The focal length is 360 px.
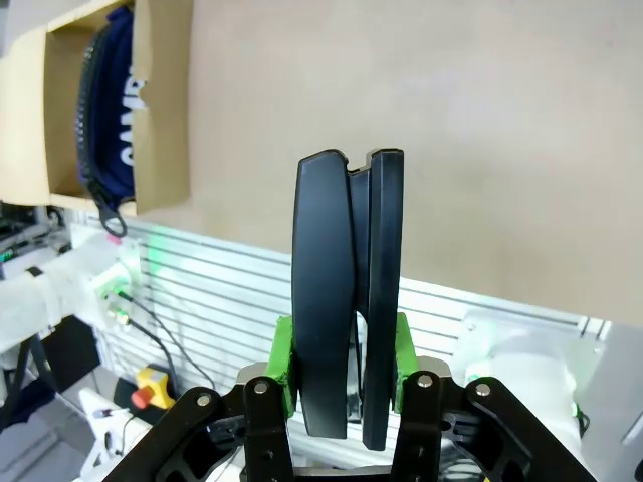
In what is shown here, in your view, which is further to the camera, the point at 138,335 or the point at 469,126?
the point at 138,335

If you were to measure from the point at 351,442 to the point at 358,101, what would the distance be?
1.961ft

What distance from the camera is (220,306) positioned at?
62.6cm

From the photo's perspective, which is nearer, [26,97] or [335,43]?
[335,43]

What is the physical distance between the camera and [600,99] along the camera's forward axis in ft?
0.767

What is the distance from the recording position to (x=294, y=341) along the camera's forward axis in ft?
0.414

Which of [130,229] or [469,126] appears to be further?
[130,229]

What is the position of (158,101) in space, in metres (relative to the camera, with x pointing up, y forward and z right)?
(0.147, 0.320, -0.163)

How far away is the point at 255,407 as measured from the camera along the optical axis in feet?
0.309

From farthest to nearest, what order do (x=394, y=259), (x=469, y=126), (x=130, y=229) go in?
(x=130, y=229), (x=469, y=126), (x=394, y=259)

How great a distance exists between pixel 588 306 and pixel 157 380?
785 millimetres

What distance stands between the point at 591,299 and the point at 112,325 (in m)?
0.805

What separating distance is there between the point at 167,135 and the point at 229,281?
0.310 metres

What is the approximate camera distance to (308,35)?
11.96 inches

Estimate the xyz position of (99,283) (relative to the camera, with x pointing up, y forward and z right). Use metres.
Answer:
(-0.066, 0.615, -0.428)

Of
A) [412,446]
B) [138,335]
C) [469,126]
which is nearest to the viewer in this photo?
[412,446]

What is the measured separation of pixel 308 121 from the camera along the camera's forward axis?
13.05 inches

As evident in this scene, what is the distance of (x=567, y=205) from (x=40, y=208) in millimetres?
2602

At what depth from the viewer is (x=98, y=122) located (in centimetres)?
30.3

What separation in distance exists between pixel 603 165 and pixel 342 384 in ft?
0.982

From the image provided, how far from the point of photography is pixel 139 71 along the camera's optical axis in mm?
288

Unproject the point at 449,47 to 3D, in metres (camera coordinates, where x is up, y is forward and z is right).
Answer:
(0.174, 0.268, 0.110)

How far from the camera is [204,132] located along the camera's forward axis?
37.2 centimetres
